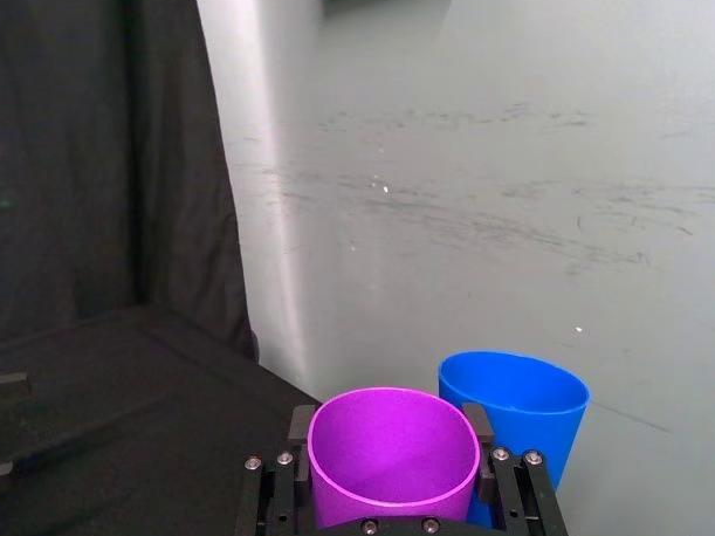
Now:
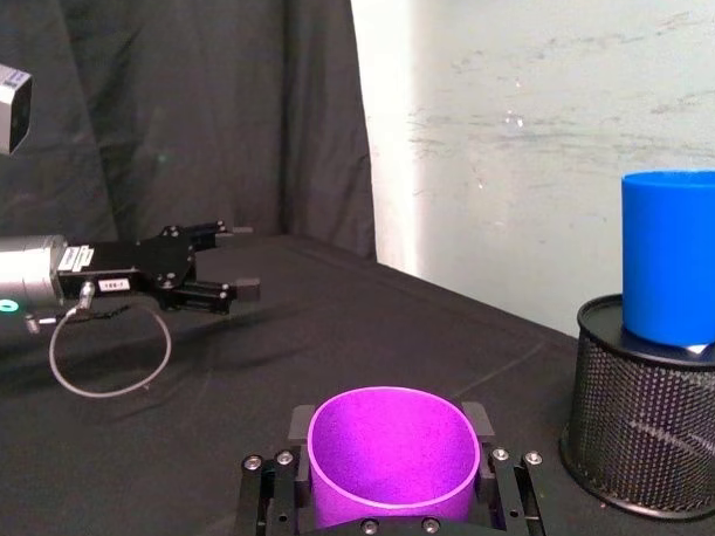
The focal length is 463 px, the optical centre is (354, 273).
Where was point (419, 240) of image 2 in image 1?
[298, 296]
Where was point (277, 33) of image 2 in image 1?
[119, 84]
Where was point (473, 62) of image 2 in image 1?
[338, 122]
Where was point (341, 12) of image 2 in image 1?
[196, 61]
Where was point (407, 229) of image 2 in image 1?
[286, 284]
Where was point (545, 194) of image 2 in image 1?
[413, 263]
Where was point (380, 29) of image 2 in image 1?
[247, 77]
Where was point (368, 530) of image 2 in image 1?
on the gripper
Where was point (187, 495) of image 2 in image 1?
out of view
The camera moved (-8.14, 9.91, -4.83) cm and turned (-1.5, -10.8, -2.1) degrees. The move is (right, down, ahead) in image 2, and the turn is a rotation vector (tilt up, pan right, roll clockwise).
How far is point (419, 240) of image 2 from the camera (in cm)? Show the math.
Same point in image 1: (298, 296)
Lens distortion: small
Without the rotation = (298, 296) rotated by (1.5, 10.8, 2.1) degrees = (385, 283)
Shift in y = 283 - 240 = 43 px
Pixels from centre = 283 - 273 = 10 px
Depth = (focal length * move down - pixels from centre * move ahead) / shift = (463 * 9.91 - 10 * (-4.83)) / 43 = (4588.33 - (-48.3)) / 43 = 4636.63 / 43 = 107.8 cm
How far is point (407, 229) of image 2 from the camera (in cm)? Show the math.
Same point in image 1: (286, 284)
Lens distortion: small
Without the rotation = (286, 284) rotated by (1.5, 10.8, 2.1) degrees = (374, 271)
Shift in y = 271 - 229 = 42 px
Pixels from centre = 271 - 273 = -2 px
Depth = (focal length * move down - pixels from centre * move ahead) / shift = (463 * 9.91 - (-2) * (-4.83)) / 42 = (4588.33 - 9.66) / 42 = 4578.67 / 42 = 109.0 cm
